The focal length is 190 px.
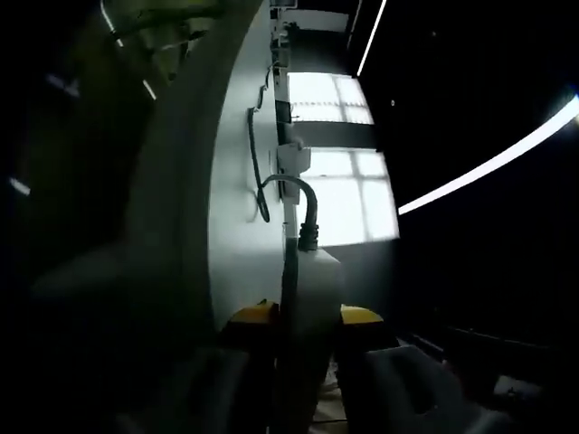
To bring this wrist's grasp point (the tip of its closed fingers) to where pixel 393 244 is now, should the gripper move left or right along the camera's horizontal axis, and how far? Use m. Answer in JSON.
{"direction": "right", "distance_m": 1.602}

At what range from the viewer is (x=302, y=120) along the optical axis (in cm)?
333.0

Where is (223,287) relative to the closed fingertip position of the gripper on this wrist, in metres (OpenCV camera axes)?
(-0.058, 0.004, 0.008)

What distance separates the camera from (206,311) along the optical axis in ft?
0.332

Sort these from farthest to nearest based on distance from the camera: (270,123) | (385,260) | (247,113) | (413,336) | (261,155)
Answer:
1. (385,260)
2. (413,336)
3. (270,123)
4. (261,155)
5. (247,113)

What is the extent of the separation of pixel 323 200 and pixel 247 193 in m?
2.875

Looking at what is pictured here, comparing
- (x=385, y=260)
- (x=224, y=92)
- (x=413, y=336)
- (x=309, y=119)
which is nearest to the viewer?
(x=224, y=92)

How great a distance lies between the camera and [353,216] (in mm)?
3072

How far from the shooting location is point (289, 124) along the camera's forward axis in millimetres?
2535

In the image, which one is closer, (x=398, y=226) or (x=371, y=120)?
(x=398, y=226)

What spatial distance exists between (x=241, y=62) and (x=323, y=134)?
3.429 meters

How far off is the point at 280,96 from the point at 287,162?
2.985 meters

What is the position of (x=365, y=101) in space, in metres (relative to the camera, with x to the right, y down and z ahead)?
(1.463, -2.648, 3.617)

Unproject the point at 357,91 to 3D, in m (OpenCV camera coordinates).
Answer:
(1.319, -2.972, 3.669)

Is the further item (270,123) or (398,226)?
(398,226)

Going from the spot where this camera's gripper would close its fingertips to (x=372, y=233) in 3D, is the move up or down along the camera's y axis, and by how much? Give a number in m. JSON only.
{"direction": "down", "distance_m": 0.227}

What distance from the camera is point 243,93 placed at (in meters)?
0.211

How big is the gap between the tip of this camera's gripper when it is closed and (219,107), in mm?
158

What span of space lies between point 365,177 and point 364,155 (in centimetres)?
47.1

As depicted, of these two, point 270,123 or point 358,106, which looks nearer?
point 270,123

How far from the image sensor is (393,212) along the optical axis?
3.126 metres

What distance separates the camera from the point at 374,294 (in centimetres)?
286.2

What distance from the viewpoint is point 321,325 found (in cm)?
9.2

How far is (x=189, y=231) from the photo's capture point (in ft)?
0.356

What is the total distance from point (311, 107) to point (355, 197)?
207.2 centimetres

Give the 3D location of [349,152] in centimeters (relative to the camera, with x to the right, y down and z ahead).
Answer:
(87.4, -119.2, 329.3)

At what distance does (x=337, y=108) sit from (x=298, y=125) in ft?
3.333
